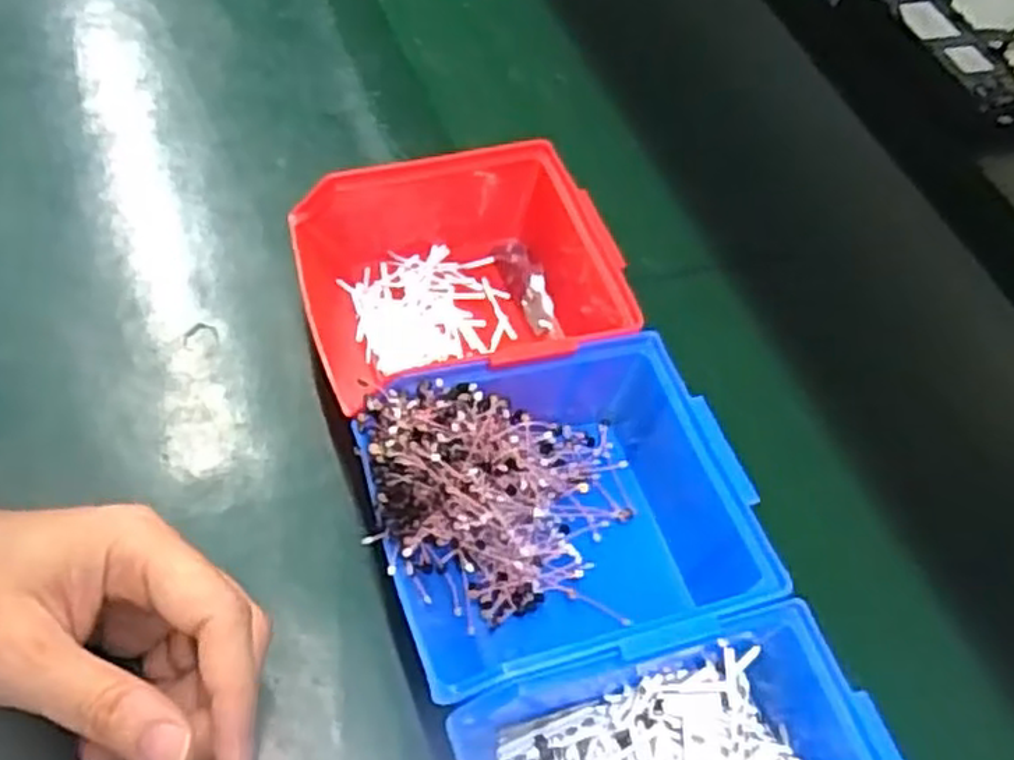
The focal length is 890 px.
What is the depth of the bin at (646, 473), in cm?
36.2
